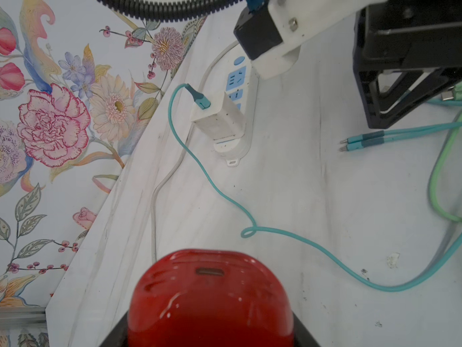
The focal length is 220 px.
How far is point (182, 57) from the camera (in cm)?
57.9
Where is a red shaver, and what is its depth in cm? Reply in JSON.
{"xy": [206, 301], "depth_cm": 6.6}
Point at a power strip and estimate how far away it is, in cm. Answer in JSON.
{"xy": [238, 77], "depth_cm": 35.2}
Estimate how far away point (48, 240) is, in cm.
55.0
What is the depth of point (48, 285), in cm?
59.1
